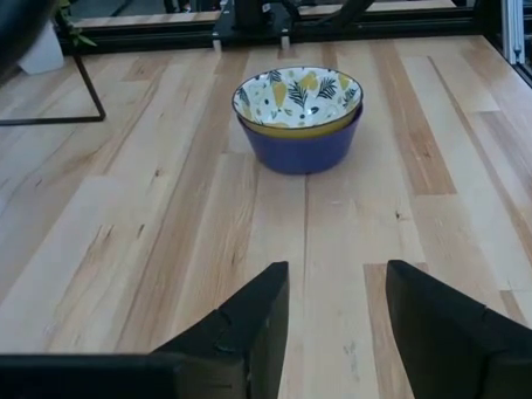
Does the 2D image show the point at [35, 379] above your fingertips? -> No.
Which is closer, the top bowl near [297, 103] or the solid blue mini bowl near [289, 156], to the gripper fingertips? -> The solid blue mini bowl.
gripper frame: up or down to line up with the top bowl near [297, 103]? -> Up.
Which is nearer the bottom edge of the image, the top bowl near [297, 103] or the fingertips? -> The fingertips.
